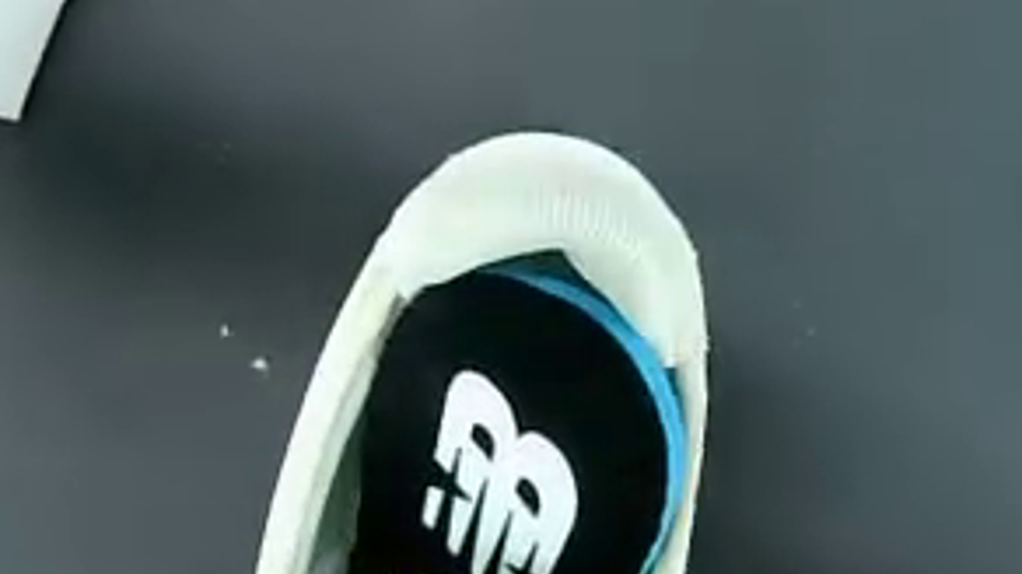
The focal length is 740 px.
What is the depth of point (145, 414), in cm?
22.1
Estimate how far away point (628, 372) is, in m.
0.11
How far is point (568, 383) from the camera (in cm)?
11.3
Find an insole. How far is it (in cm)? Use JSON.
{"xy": [523, 425], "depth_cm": 11.5}
